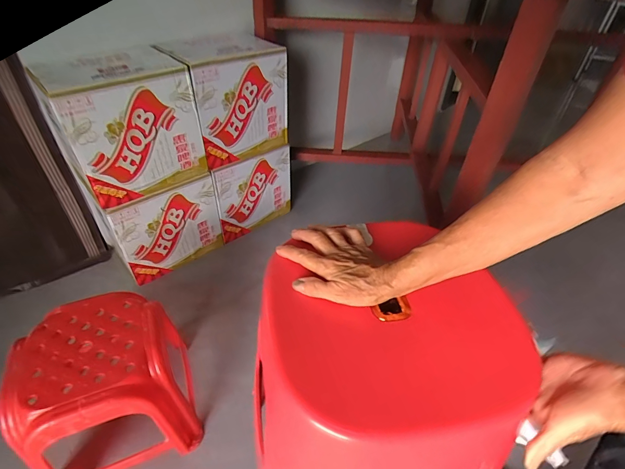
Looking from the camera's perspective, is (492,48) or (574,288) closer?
(574,288)

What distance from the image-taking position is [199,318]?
121.1 centimetres

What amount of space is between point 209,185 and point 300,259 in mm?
703

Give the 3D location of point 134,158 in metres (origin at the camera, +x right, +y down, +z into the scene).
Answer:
(-0.430, -0.184, 0.846)

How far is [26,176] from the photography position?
36.07 inches

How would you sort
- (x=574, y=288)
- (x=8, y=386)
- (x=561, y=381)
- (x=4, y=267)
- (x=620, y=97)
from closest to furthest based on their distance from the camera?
(x=620, y=97) < (x=561, y=381) < (x=8, y=386) < (x=4, y=267) < (x=574, y=288)

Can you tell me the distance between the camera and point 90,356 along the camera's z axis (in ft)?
2.053

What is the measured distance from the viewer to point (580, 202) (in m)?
0.304

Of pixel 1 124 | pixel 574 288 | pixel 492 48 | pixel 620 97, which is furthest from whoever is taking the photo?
pixel 492 48

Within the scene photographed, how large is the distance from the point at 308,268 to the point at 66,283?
94.0 cm

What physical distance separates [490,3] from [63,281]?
275.5cm

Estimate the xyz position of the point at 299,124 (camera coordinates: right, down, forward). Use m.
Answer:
(-0.045, -0.388, 1.234)

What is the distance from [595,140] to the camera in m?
0.271

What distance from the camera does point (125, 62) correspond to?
0.811m

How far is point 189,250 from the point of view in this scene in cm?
111.4

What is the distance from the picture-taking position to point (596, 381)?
1.037 ft

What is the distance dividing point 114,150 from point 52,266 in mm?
545

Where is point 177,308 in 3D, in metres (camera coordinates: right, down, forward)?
(-0.441, 0.240, 1.143)

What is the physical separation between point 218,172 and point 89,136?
34.2 centimetres

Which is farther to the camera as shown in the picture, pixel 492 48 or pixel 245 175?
pixel 492 48

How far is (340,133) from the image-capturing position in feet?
4.287

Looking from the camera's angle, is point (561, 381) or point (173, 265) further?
point (173, 265)

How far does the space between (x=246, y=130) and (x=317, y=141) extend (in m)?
0.478
